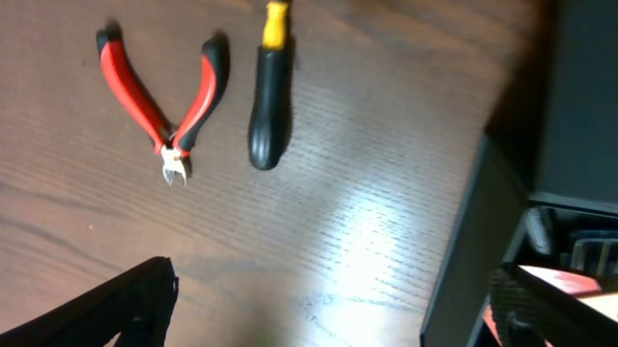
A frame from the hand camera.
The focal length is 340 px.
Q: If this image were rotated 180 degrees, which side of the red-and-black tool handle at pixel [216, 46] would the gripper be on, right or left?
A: left
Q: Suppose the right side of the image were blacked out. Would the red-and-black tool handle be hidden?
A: no
